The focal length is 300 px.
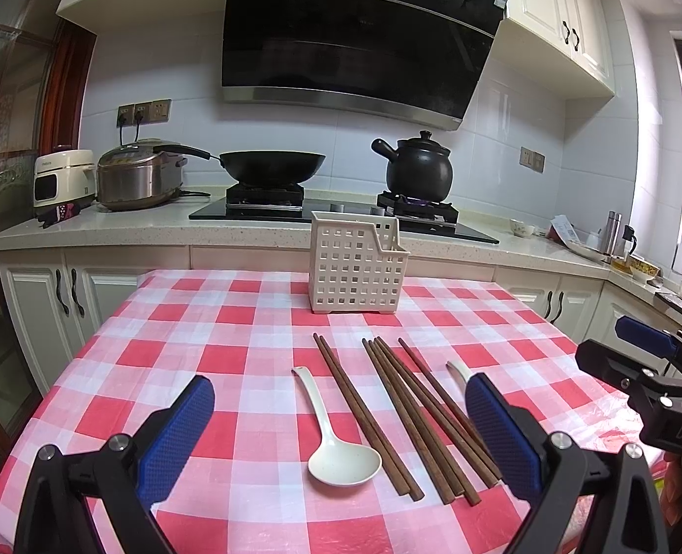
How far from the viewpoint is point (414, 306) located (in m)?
0.533

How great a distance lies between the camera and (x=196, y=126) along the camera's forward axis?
0.974m

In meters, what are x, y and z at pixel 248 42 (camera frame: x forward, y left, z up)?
(0.732, 0.295, 0.766)

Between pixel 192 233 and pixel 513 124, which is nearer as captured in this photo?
pixel 192 233

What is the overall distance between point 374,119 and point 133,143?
34.43 inches

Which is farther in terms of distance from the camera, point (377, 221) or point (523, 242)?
point (523, 242)

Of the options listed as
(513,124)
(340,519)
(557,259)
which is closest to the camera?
(340,519)

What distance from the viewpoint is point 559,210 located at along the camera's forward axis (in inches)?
50.80

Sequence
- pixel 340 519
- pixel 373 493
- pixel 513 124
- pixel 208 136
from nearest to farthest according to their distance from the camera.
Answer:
pixel 340 519
pixel 373 493
pixel 208 136
pixel 513 124

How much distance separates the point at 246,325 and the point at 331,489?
0.890ft

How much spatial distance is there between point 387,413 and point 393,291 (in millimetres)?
237

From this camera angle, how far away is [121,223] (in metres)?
0.569

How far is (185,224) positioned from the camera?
0.567m

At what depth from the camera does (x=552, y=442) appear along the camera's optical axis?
6.0 centimetres

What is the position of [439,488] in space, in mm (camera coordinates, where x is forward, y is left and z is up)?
(191, -80, -168)

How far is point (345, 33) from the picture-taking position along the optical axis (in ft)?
2.448

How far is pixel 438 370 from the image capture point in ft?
1.161

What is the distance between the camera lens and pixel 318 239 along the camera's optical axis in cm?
42.6

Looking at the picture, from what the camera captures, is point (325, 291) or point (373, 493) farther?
point (325, 291)

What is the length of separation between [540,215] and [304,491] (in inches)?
64.66

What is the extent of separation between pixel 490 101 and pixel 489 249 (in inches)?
35.70

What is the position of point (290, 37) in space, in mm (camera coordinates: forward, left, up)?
(741, 161, 771)

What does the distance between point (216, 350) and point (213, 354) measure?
10mm
